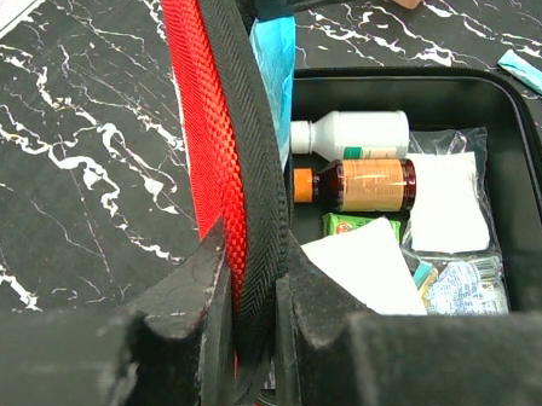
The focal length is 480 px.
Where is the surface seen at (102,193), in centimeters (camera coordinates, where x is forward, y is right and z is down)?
(43.8, -15.7, -0.9)

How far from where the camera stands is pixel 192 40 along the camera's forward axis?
0.358 ft

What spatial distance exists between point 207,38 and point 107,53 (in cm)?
42.7

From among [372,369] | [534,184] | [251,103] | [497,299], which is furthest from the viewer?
[497,299]

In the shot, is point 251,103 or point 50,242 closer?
point 251,103

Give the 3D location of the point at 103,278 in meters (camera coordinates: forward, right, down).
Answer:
(0.414, -0.146, 0.065)

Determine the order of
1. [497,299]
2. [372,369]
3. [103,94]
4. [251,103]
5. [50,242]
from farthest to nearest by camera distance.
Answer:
[103,94], [50,242], [497,299], [251,103], [372,369]

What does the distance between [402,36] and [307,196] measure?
219 mm

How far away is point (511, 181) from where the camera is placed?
1.238 feet

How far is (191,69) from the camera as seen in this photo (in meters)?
0.108

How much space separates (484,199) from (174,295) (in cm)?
37.5

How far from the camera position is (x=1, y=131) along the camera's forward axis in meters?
0.461

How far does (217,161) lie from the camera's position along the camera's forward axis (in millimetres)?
100

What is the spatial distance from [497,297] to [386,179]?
0.410 feet

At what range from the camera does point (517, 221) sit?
1.218 ft

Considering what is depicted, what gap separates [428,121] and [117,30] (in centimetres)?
33.4

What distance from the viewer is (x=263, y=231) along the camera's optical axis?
10.2 cm

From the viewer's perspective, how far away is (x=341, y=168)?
0.386 m

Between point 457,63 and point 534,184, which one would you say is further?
point 457,63

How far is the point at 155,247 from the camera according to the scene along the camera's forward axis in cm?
42.2

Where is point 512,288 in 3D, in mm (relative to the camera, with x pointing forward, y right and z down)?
(375, 188, 66)

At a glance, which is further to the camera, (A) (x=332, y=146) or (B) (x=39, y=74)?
(B) (x=39, y=74)

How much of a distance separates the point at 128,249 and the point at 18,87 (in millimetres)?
217
